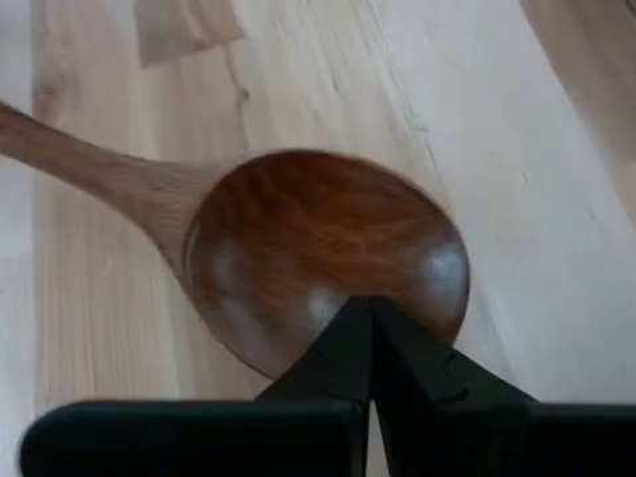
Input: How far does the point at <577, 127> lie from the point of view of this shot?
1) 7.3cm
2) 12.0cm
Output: 2
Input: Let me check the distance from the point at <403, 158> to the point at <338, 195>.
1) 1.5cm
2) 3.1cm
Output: 2
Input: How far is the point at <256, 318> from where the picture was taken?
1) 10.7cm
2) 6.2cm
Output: 1
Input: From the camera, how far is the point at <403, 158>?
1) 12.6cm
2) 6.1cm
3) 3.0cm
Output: 1
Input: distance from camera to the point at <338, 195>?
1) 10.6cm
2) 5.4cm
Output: 1
